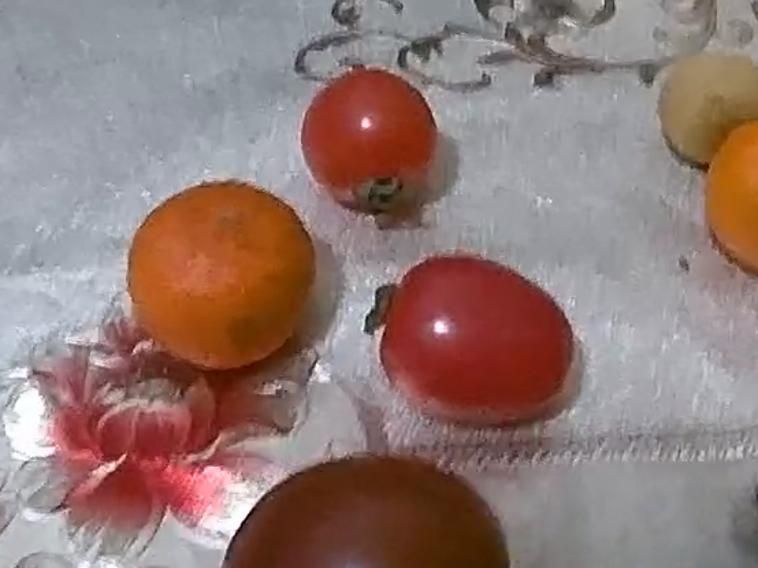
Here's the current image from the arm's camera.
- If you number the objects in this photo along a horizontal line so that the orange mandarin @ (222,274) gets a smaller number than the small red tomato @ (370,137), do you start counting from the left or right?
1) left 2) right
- 1
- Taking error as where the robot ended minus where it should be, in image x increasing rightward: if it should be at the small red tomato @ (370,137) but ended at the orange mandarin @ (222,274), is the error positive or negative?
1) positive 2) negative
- 2
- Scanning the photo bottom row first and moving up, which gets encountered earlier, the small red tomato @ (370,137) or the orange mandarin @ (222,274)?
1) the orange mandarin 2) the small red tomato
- 1
